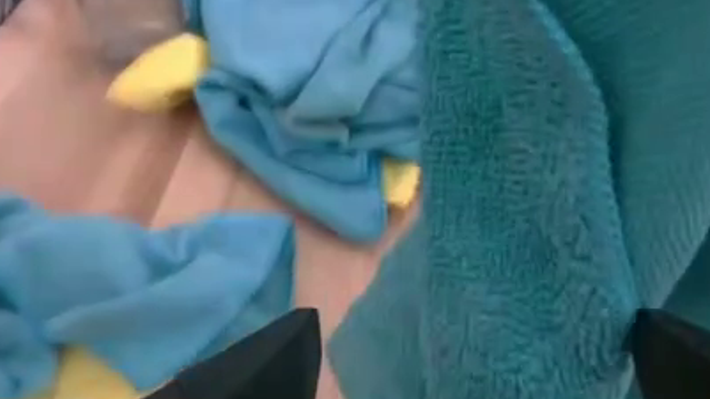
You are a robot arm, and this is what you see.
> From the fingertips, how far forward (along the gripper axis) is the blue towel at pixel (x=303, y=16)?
About 37.7 centimetres.
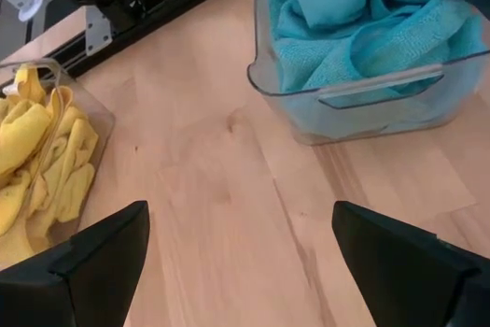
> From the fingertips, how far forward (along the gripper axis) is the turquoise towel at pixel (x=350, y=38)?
About 11.7 centimetres.
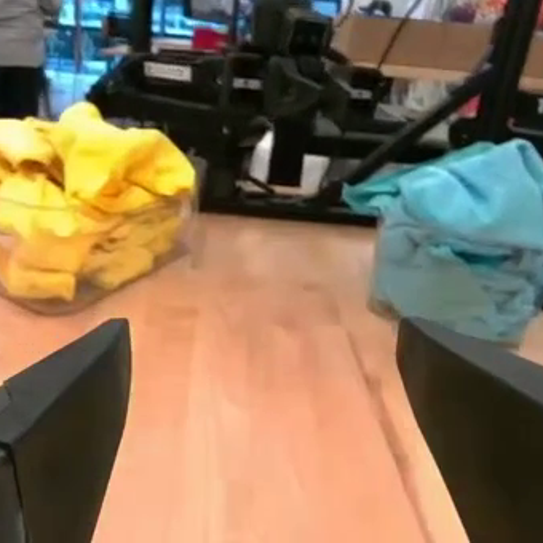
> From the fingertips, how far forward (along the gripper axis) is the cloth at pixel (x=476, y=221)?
About 33.1 centimetres.
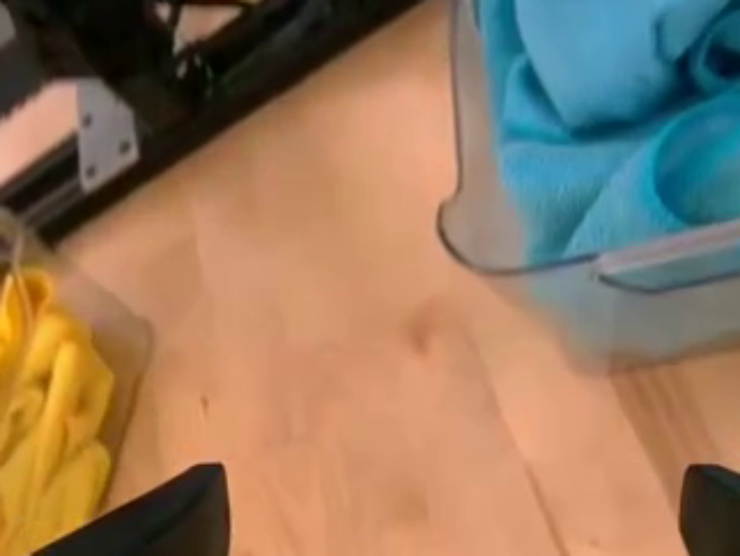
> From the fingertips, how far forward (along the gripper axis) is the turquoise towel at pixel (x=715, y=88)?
About 14.5 centimetres.
